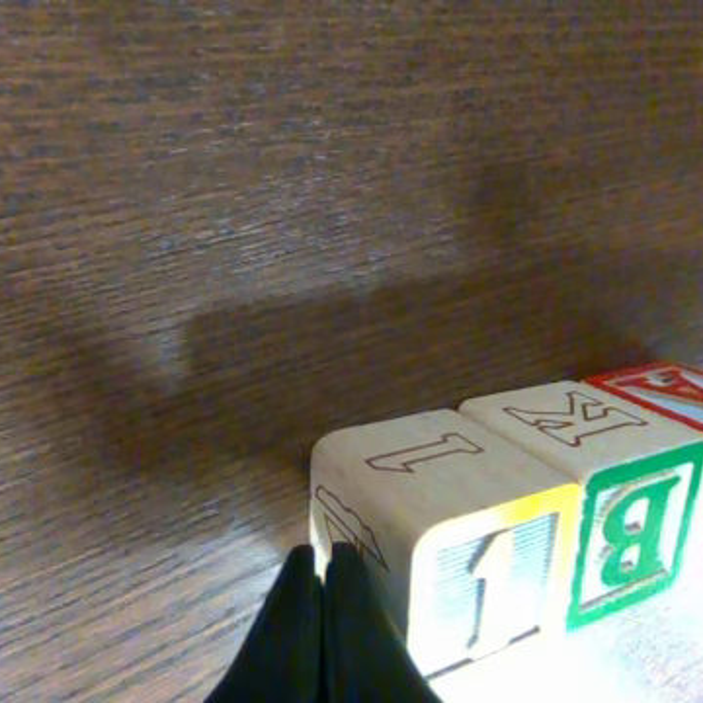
How far do I shift left or right to line up with the yellow-faced block at [487, 567] (m)? Return JSON. Use signs: + is right.

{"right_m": 0.023}

depth from camera for the yellow-faced block at [487, 567]
Measure in m. Return JSON.

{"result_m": 0.088}

